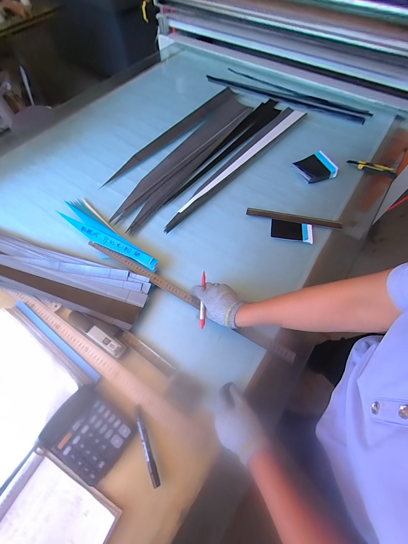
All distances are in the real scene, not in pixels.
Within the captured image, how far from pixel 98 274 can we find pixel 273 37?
5.871 feet

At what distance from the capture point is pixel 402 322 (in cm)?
27.7

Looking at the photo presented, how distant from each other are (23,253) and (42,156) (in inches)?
19.36

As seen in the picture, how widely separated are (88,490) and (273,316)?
472 mm

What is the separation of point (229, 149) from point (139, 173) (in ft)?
1.245

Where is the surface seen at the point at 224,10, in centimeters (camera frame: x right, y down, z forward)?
(12.1, -156.7, 142.6)

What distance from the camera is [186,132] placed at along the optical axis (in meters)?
1.020

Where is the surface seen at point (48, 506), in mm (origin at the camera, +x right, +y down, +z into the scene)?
(-281, 424, 431)

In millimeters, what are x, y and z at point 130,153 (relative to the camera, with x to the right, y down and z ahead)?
(-296, -477, 959)

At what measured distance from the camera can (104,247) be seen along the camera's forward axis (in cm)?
68.8

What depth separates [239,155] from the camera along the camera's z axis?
0.931 m

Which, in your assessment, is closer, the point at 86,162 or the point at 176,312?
the point at 176,312

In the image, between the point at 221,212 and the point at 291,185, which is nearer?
the point at 221,212

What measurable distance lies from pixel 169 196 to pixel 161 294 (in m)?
0.372

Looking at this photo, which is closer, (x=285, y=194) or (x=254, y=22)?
(x=285, y=194)

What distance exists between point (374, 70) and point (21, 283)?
6.363 ft

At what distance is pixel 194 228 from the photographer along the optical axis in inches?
29.38

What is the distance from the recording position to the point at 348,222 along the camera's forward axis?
1.580 m

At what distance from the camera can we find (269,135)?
1.008 meters

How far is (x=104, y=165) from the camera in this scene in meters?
0.924

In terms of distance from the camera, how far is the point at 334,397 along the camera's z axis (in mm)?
469

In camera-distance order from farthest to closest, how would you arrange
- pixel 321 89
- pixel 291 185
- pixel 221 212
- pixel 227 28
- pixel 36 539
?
1. pixel 227 28
2. pixel 321 89
3. pixel 291 185
4. pixel 221 212
5. pixel 36 539

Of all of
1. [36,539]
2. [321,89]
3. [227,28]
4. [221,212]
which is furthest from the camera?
[227,28]
